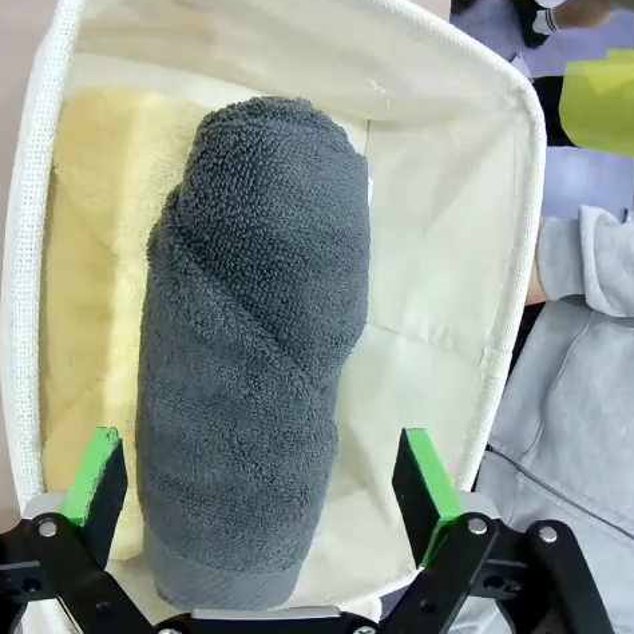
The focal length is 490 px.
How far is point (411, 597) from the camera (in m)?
0.074
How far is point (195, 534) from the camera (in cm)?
16.7
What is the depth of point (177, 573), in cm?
17.3
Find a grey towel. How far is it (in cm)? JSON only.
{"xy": [256, 340], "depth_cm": 15.6}
